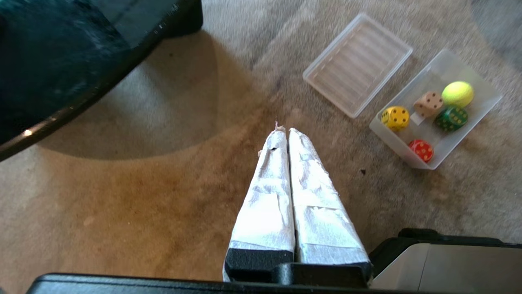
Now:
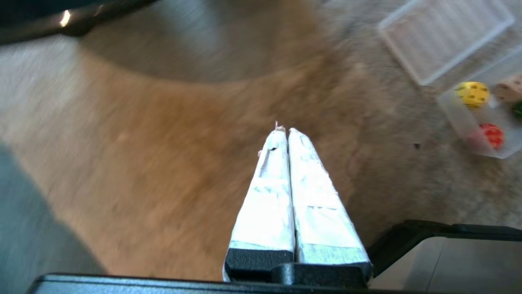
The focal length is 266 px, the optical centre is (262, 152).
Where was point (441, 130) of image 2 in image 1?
[381, 153]
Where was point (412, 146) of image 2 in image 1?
[359, 172]
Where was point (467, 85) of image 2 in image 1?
[388, 110]
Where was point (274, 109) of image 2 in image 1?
[227, 166]
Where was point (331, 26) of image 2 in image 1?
[263, 83]
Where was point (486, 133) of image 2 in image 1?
[416, 148]
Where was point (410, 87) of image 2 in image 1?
[344, 121]
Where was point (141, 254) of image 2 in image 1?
out of view
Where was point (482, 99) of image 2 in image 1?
[403, 120]
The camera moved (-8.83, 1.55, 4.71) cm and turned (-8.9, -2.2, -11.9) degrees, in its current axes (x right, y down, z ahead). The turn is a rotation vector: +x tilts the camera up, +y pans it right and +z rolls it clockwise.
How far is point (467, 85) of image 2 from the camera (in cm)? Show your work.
Same point in image 1: (388, 110)
Lens distortion: small
With the camera's turn undone = (388, 110) rotated by (8.9, 2.2, 11.9) degrees = (415, 95)
Disparity in x = 415 - 467 = -52 px
Pixels from centre = 415 - 262 = 153 px
Depth = (focal length · move right - pixels from centre · move ahead) / disparity = (266 · (-8.83) - 153 · 4.71) / (-52) = (-2348.78 - 720.63) / (-52) = -3069.41 / (-52) = 59.0 cm
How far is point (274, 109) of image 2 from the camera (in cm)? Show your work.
Same point in image 1: (227, 166)
Lens distortion: small
With the camera's turn undone = (227, 166) rotated by (8.9, 2.2, 11.9) degrees = (239, 118)
Disparity in x = 239 - 274 = -35 px
Pixels from centre = 239 - 262 = -23 px
Depth = (focal length · move right - pixels from centre · move ahead) / disparity = (266 · (-8.83) - (-23) · 4.71) / (-35) = (-2348.78 - (-108.33)) / (-35) = -2240.45 / (-35) = 64.0 cm
